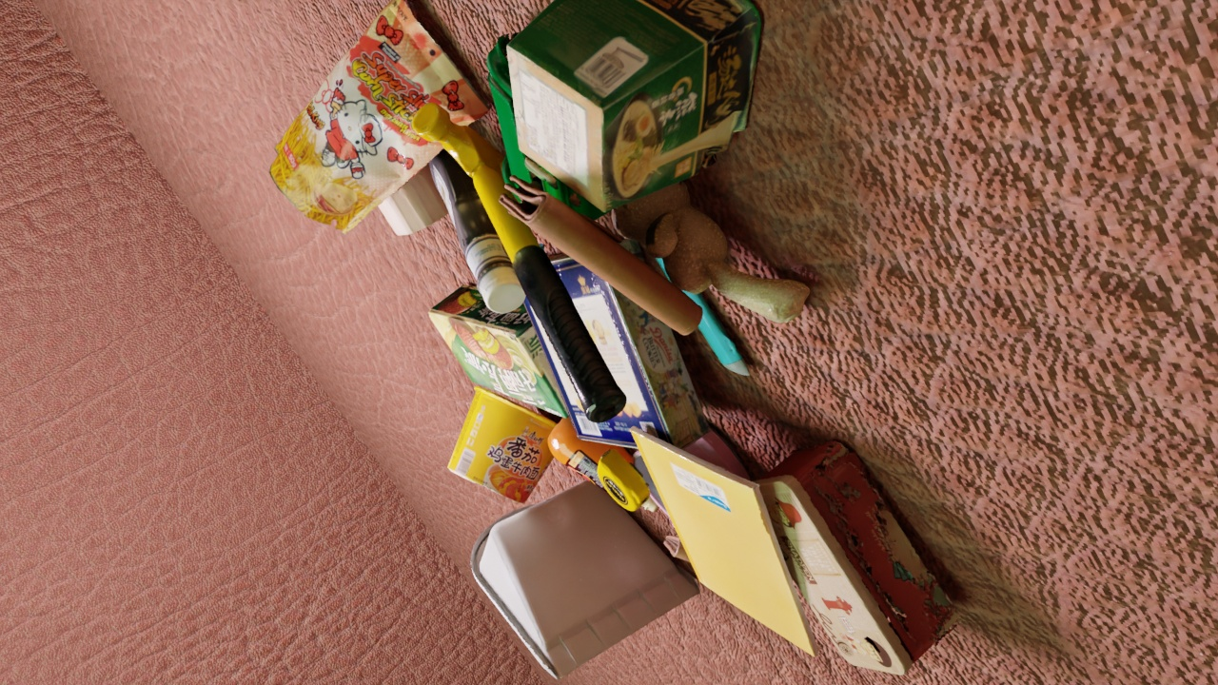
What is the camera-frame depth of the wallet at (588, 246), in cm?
57.7
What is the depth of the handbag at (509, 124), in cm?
65.1
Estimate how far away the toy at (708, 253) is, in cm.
59.5
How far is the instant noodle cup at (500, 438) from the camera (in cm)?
110.0
